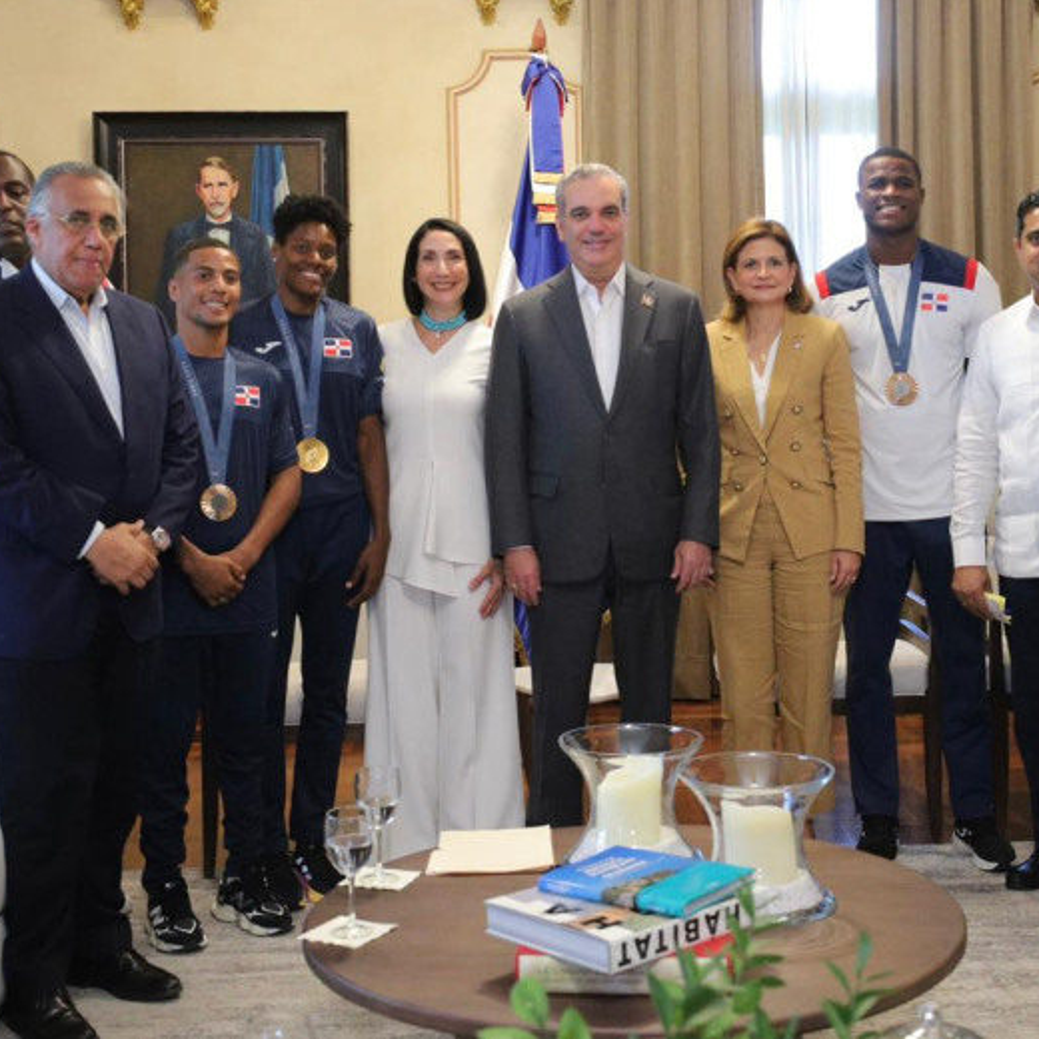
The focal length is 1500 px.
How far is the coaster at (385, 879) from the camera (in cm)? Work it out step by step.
Edge pixels: (357, 876), (415, 880)
Physical size ≈ 8.8 cm
Size in the image = √((415 - 357)² + (880 - 876)²) = 58 px
Depth = focal length · physical size / size in the image = 1500 · 8.8 / 58 = 227.6 cm
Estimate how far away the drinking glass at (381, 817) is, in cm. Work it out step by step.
Edge pixels: (378, 770), (378, 878)
Physical size ≈ 16.5 cm
Size in the image = 878 - 770 = 108 px
Depth = focal length · physical size / size in the image = 1500 · 16.5 / 108 = 229.2 cm
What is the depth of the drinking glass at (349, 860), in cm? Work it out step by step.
Edge pixels: (346, 807), (355, 928)
Physical size ≈ 17.3 cm
Size in the image = √((355 - 346)² + (928 - 807)²) = 121 px
Depth = focal length · physical size / size in the image = 1500 · 17.3 / 121 = 214.5 cm
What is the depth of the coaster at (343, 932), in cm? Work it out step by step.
Edge pixels: (301, 939), (397, 925)
Physical size ≈ 13.1 cm
Size in the image = √((397 - 301)² + (939 - 925)²) = 97 px
Depth = focal length · physical size / size in the image = 1500 · 13.1 / 97 = 202.6 cm
